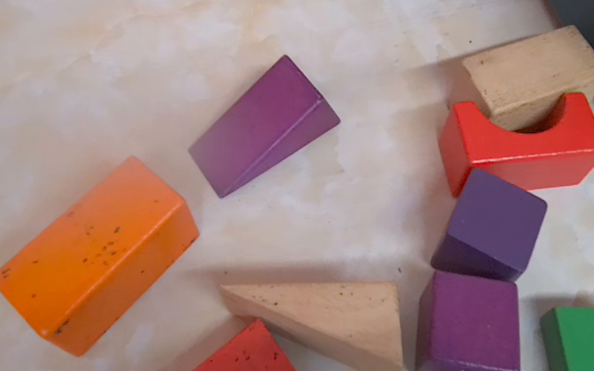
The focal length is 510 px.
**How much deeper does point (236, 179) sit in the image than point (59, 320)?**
That's about 5 cm.

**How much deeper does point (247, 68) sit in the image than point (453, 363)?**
That's about 9 cm.

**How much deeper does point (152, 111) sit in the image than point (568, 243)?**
That's about 4 cm.

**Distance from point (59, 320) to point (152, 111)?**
10 cm or so.

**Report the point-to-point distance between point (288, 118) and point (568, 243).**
Looks like 13 cm.

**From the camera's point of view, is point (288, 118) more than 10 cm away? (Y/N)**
Y

